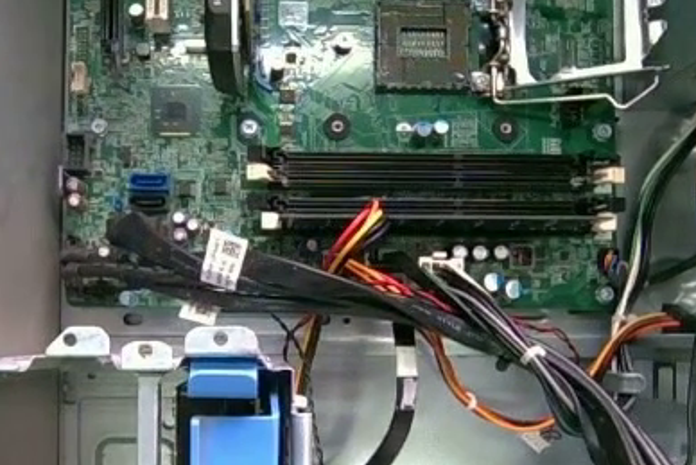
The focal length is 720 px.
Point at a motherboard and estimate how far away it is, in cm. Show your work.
Pixel: (286, 43)
Edges: (67, 96), (546, 96)
Span in pixels = 546 - 67 = 479 px
True span ≈ 21.1 cm
Distance = focal length * true span / span in pixels = 720 * 21.1 / 479 = 31.7 cm
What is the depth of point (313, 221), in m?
0.296
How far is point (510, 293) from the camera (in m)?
0.304
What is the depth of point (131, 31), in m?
0.312
